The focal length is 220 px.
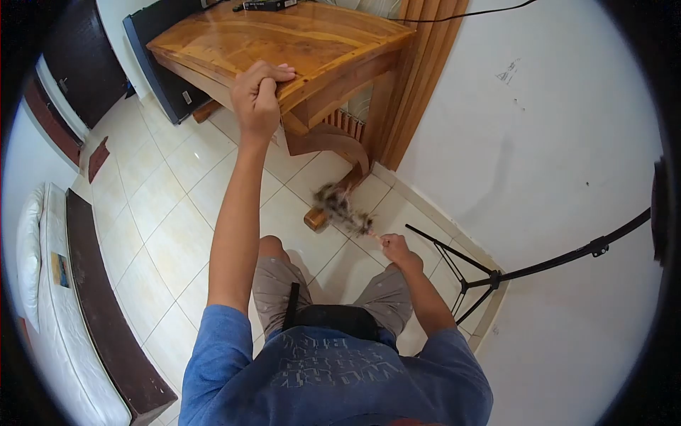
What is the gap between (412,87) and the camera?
568mm

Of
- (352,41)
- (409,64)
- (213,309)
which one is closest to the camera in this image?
(213,309)

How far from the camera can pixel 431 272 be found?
0.924 m

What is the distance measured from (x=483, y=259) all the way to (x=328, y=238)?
777mm

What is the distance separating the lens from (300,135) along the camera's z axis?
376 mm

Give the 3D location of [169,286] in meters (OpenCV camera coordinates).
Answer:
(-0.821, 0.366, 0.787)

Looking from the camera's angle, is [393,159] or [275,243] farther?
[393,159]

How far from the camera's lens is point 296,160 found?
1043mm

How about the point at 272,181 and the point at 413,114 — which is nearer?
the point at 413,114

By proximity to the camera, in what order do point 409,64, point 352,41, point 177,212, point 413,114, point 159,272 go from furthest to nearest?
point 177,212, point 159,272, point 413,114, point 409,64, point 352,41

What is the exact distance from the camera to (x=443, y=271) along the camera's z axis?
0.912 metres

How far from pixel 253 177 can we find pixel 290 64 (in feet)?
0.629

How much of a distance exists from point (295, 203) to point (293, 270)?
0.390 m

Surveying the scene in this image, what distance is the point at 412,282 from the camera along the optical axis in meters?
0.514

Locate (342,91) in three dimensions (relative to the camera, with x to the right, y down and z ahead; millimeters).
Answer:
(11, -235, 381)

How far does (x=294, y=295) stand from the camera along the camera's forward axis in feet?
1.911

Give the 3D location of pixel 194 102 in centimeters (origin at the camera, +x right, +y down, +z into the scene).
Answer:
(-101.2, -77.1, 115.5)

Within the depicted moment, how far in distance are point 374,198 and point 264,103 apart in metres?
0.838

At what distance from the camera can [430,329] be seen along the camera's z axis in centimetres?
42.5

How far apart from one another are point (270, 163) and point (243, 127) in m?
0.816

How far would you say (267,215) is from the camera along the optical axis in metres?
0.976

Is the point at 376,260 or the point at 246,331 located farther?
the point at 376,260

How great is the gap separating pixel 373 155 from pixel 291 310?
0.708 metres
